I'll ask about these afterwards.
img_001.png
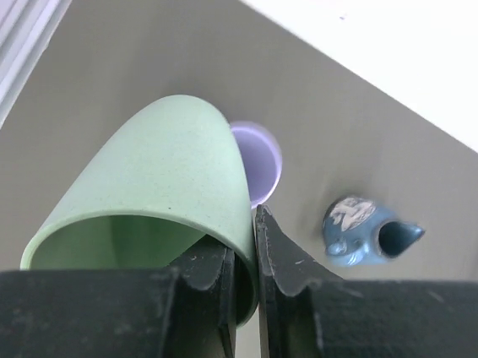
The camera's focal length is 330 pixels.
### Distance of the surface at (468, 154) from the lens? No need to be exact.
about 53 cm

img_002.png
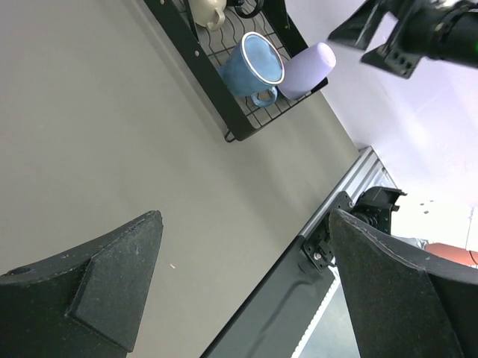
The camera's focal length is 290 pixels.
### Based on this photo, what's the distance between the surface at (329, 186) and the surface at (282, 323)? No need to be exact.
about 31 cm

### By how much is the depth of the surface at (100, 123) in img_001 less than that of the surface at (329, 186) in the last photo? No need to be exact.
29 cm

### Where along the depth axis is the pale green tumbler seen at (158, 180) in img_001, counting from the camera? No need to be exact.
about 10 cm

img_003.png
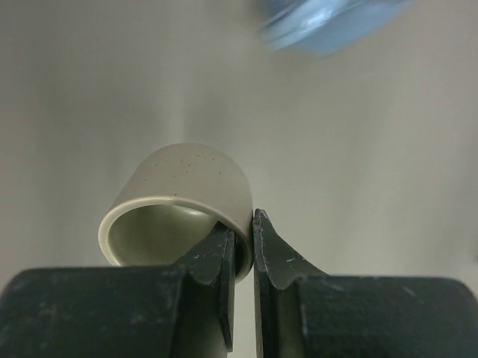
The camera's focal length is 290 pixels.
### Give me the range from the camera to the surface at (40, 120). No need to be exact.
about 19 cm

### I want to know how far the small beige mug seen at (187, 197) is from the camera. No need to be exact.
about 10 cm

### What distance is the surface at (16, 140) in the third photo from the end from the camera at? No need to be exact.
about 35 cm

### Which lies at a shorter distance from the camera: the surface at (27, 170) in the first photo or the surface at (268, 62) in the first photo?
the surface at (27, 170) in the first photo

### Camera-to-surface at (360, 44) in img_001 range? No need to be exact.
about 45 cm

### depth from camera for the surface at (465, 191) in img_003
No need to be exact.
about 33 cm

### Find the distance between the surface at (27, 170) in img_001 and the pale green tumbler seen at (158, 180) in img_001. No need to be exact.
about 32 cm

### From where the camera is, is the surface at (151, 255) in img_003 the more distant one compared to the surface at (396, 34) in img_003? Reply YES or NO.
NO

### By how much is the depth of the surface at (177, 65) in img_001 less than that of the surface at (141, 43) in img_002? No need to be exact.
8 cm

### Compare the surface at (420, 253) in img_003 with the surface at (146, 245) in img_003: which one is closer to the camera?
the surface at (146, 245) in img_003

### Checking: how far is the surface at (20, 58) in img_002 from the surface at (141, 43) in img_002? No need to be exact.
about 17 cm

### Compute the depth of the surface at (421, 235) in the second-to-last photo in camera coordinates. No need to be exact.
about 47 cm

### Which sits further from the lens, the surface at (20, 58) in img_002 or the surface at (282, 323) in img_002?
the surface at (282, 323) in img_002

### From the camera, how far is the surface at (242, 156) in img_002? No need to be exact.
about 53 cm

